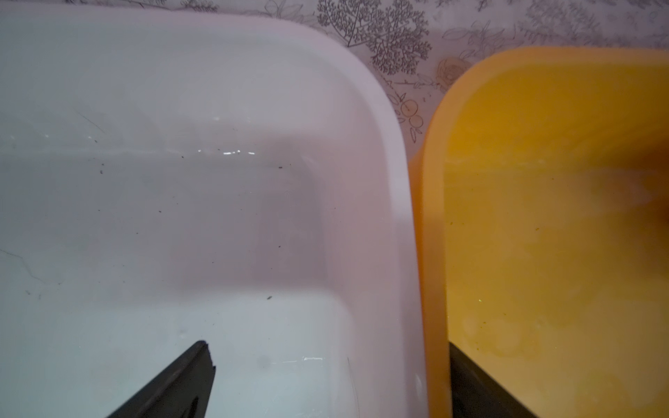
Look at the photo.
How far apart sideways are the gripper tips and the white box @ [380, 145], and in what direction? In cm, please. Digits only. Use signs: + is right. Answer: 2.0
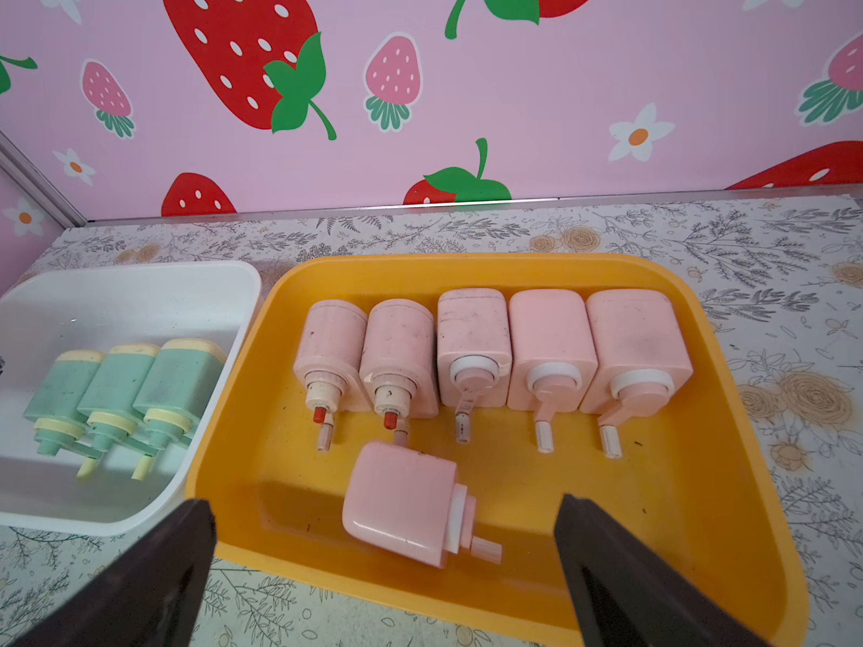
How far apart sideways are the gripper tips and the loose pink sharpener @ [404, 492], and in what direction? In cm, please. Digits only. Count right as positive. Answer: 1.2
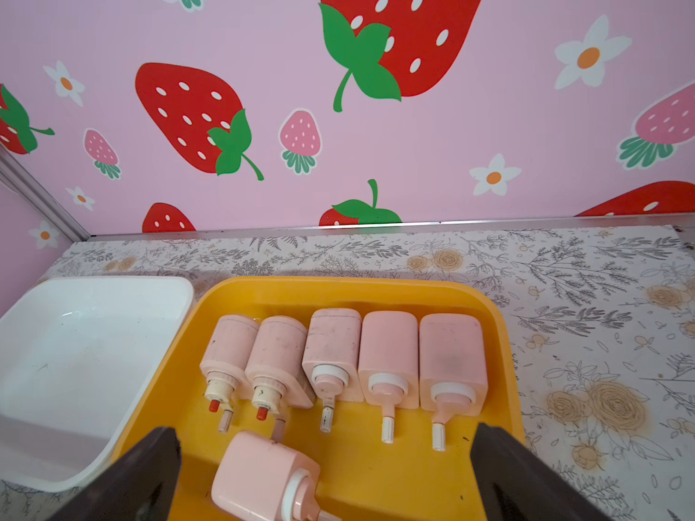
How far apart sideways are the gripper tips and the orange storage box @ [500, 335], and in what direction? In cm, please. Digits only. Positive means right. Answer: 15.3
